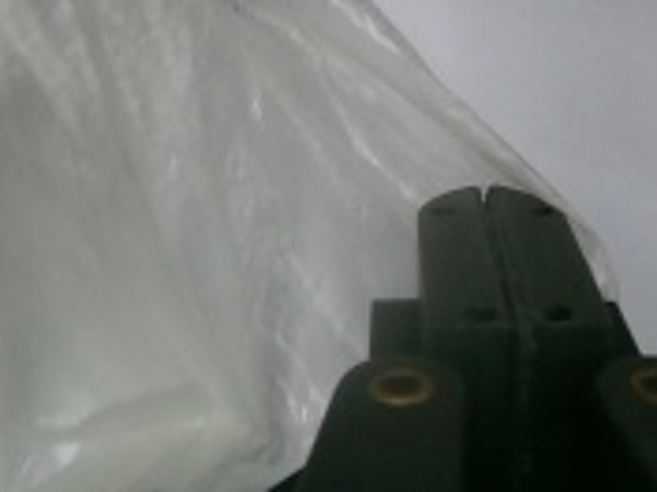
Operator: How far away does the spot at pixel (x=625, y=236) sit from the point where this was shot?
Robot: 4.9 in.
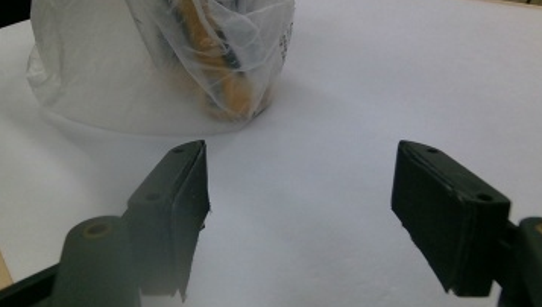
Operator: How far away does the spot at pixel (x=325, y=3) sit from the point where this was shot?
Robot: 16.8 in.
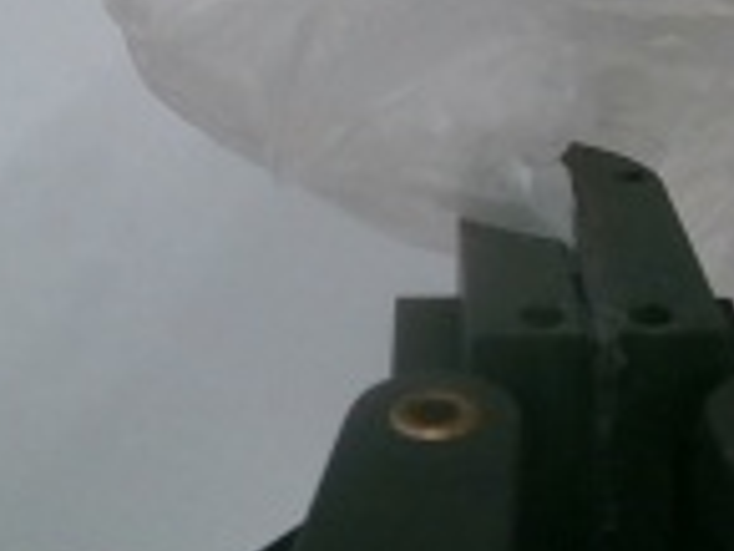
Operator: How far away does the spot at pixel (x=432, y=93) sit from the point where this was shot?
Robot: 4.7 in.
